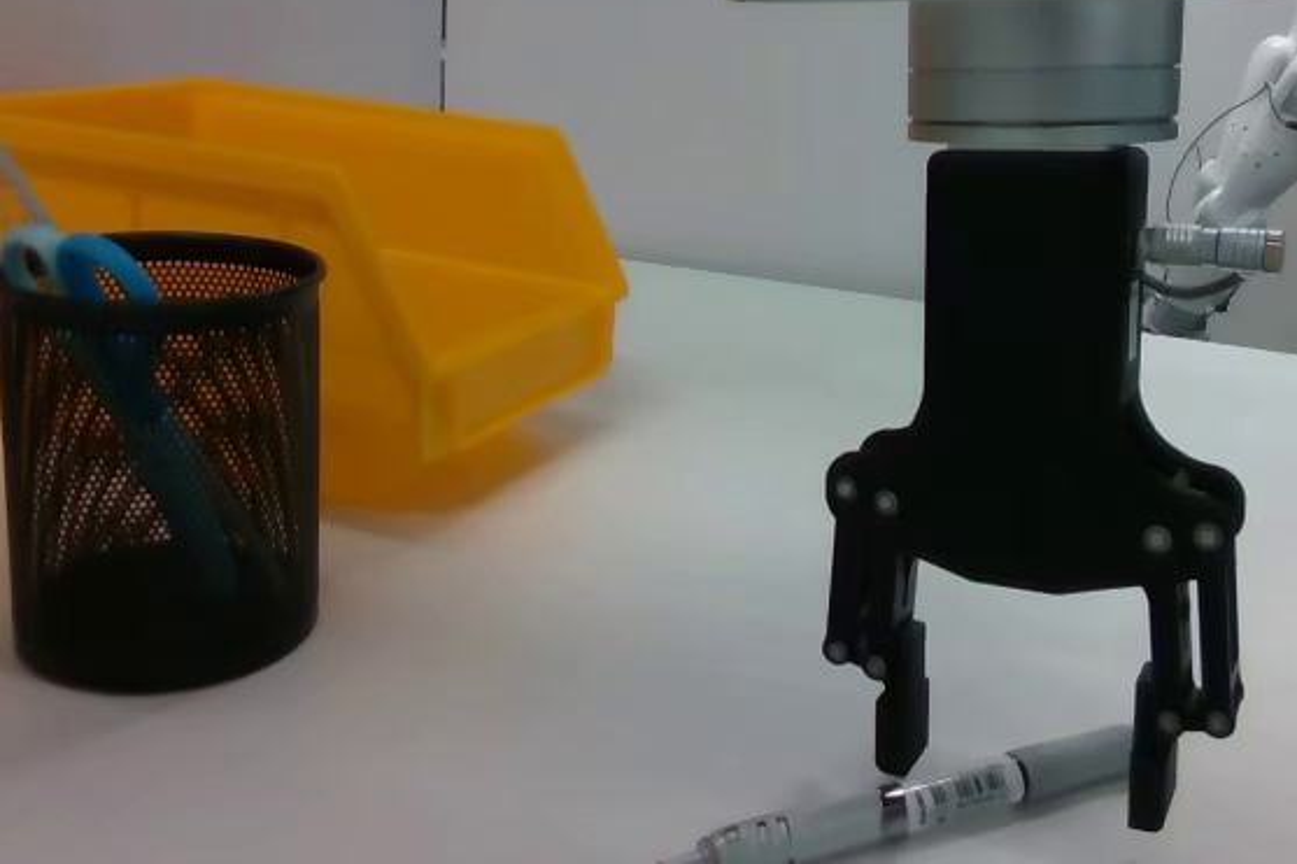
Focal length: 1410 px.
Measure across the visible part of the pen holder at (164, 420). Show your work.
Real size ≈ 12.9 cm
Opposite edges: (161, 234), (161, 690)
Apparent size = 690 - 234 = 456 px
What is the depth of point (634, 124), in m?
0.886
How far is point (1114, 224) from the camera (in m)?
0.265
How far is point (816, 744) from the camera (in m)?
0.372
